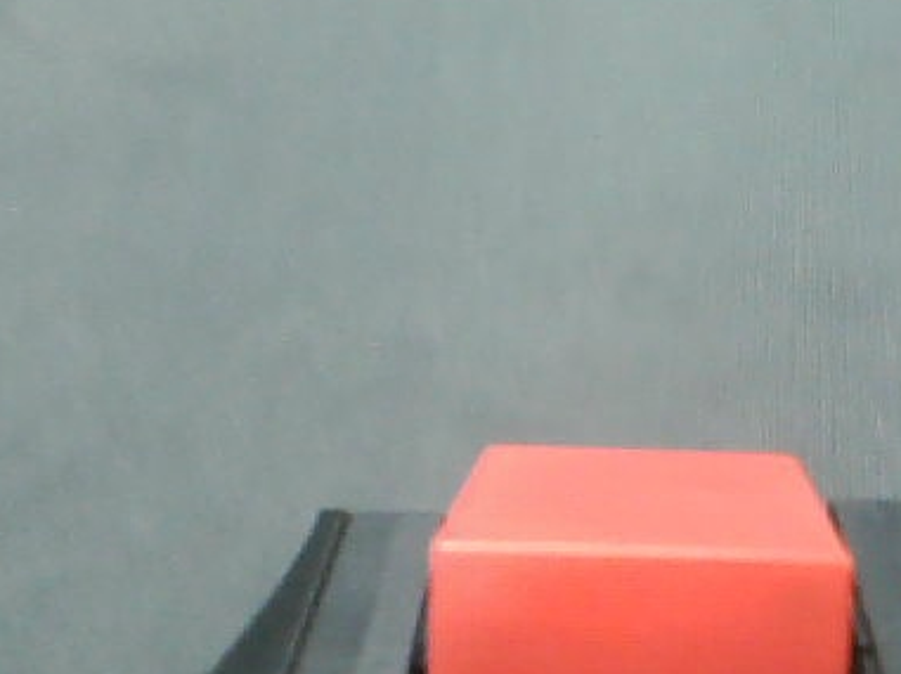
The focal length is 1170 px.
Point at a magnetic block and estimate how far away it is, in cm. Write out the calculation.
Location: (639, 611)
Edges: (429, 659), (847, 659)
Span in pixels = 847 - 429 = 418 px
Actual span ≈ 3.3 cm
Depth = focal length × actual span / span in pixels = 1170 × 3.3 / 418 = 9.2 cm
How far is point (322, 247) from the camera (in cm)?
49.5
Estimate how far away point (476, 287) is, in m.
0.472
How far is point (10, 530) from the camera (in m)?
0.385
